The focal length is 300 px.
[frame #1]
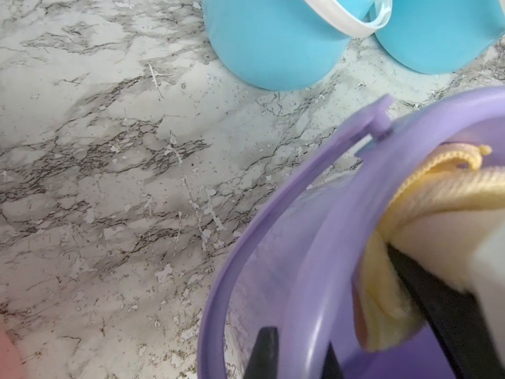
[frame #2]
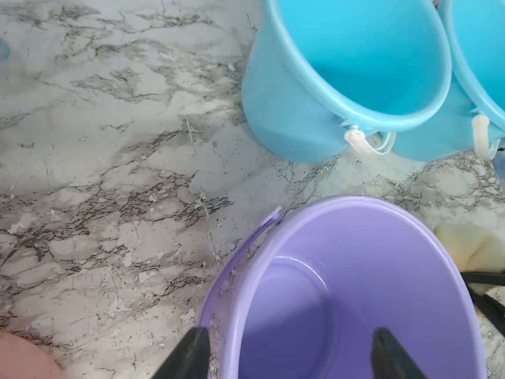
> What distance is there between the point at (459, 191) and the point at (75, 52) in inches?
24.1 in
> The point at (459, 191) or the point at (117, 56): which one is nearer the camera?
the point at (117, 56)
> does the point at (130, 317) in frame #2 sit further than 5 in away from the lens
yes
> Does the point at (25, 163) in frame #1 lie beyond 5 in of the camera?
yes
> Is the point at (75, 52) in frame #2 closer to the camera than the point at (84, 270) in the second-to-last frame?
no
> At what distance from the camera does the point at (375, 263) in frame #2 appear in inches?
11.1 in
